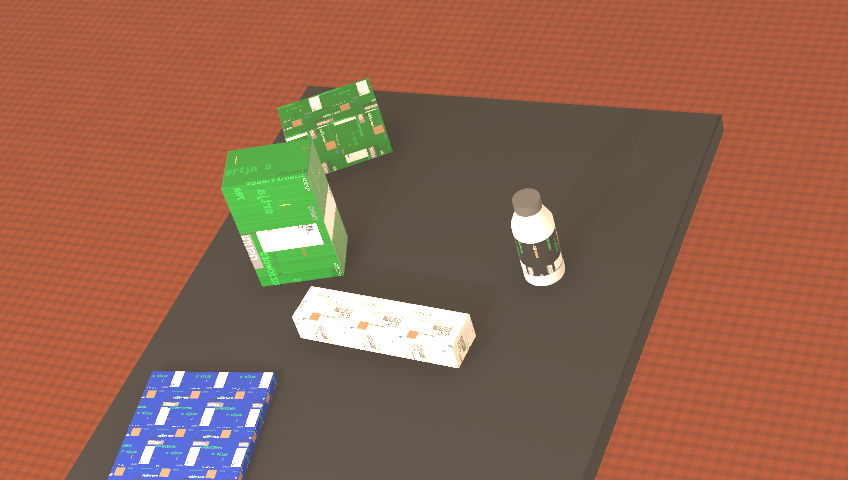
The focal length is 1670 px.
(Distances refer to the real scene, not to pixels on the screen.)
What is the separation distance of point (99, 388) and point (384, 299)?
3.792 feet

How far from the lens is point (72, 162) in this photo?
10.817 feet

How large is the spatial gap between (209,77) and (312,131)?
145.7cm

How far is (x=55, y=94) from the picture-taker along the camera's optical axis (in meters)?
3.480

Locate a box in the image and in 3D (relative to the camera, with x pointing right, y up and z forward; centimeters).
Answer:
(339, 125), at (-10.1, 13.6, 198.9)

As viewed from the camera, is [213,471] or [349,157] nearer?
[213,471]

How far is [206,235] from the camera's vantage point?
3.044 m

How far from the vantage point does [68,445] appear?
108.03 inches

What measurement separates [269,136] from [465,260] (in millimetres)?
1404

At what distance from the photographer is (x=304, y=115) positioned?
200.7cm

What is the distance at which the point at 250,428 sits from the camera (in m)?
1.743

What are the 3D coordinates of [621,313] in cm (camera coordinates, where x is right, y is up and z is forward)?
(20.8, -7.7, 175.6)

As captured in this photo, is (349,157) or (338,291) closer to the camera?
(338,291)

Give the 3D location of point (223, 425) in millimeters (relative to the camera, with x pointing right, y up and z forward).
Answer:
(-211, -195, 1755)

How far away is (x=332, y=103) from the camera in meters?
2.012

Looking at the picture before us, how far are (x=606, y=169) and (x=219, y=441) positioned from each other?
545mm

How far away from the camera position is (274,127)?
3228mm

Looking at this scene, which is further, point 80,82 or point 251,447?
point 80,82
